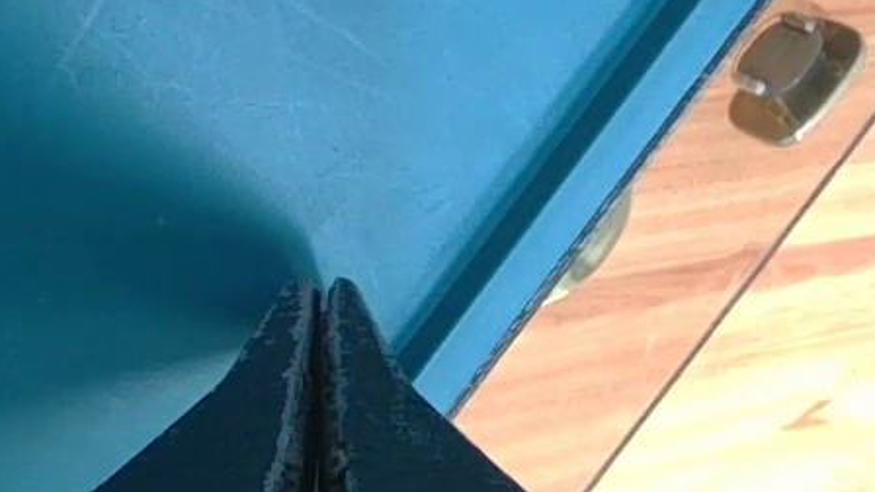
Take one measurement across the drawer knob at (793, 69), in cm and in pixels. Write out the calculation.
Actual size ≈ 4.3 cm
Edges: (747, 132), (831, 19)
Apparent size = sqrt((831 - 747)^2 + (132 - 19)^2) = 141 px
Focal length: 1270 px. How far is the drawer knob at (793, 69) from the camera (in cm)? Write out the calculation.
Depth = focal length * actual size / apparent size = 1270 * 4.3 / 141 = 38.7 cm
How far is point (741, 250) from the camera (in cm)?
41.1
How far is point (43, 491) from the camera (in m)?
0.14
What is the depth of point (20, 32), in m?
0.13
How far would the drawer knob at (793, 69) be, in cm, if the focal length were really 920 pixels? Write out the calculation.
Depth = focal length * actual size / apparent size = 920 * 4.3 / 141 = 28.1 cm
